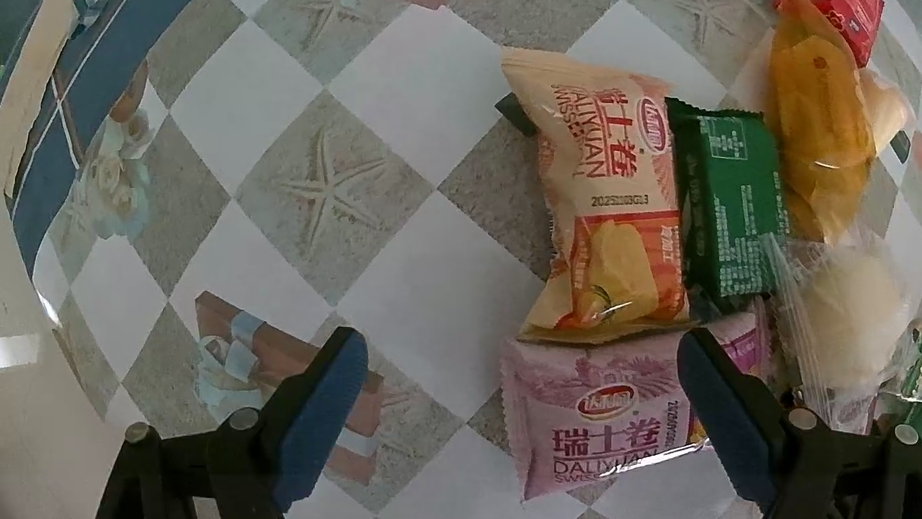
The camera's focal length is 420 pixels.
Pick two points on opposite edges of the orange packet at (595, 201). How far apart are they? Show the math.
Real size ≈ 8.9 cm
Edge pixels: (587, 65), (605, 341)
Size in pixels = √((605 − 587)² + (341 − 65)²) = 277 px
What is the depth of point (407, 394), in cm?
14.3
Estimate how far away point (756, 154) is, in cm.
14.1
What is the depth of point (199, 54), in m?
0.149
